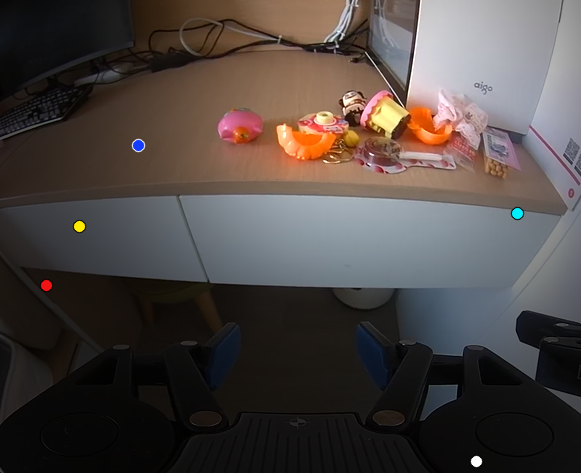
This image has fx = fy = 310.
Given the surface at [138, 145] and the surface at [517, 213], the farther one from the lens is the surface at [138, 145].
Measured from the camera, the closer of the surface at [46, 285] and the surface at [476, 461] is the surface at [476, 461].
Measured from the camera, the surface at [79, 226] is 0.354 meters away.
